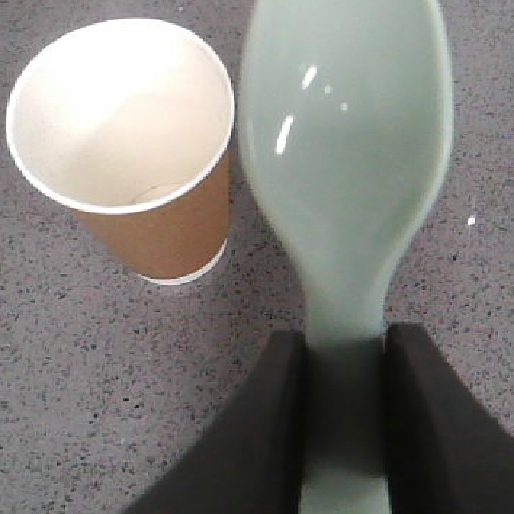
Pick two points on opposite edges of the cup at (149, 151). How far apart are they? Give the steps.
True size ≈ 8.2 cm
Edges: (7, 145), (229, 155)
Apparent size = √((229 - 7)² + (155 - 145)²) = 222 px
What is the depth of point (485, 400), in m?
0.362
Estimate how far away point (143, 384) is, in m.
0.356
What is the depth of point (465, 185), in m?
0.416
